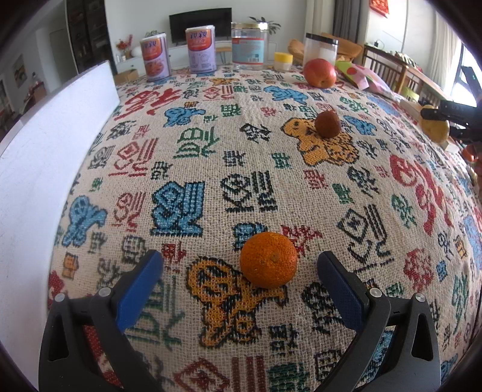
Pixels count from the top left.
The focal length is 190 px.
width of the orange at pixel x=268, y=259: 31 millimeters
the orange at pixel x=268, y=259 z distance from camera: 91 millimeters
